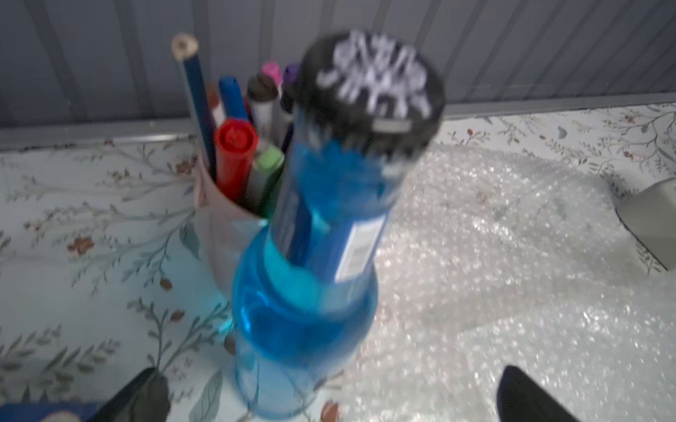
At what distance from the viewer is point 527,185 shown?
374 mm

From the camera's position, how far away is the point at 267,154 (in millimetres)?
144

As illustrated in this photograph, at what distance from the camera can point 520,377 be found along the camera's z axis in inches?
3.57

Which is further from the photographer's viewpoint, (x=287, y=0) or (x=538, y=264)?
(x=538, y=264)

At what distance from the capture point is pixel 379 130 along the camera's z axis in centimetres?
5.4

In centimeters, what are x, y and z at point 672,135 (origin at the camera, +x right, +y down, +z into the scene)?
(48.3, -10.4, 51.3)

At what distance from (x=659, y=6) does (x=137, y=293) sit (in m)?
0.66

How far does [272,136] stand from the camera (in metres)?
0.17

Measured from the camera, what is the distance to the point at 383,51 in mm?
62

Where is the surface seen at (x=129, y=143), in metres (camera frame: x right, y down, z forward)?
(-0.180, -0.055, 0.294)

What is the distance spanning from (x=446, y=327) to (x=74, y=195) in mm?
295

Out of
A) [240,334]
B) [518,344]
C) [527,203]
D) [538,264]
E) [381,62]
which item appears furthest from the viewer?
[527,203]

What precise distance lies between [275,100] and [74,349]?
0.607 ft

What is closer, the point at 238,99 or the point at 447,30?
the point at 238,99

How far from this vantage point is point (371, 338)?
0.831ft

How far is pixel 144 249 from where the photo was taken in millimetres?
249

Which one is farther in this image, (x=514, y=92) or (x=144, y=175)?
(x=514, y=92)

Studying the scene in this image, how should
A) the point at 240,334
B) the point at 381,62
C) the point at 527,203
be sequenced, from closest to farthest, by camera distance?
1. the point at 381,62
2. the point at 240,334
3. the point at 527,203

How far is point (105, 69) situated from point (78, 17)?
4.2cm

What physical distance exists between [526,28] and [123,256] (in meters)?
0.47

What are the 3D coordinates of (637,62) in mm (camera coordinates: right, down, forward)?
(459, -215, 535)

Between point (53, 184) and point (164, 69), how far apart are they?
0.12 meters

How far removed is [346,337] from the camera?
0.12 metres
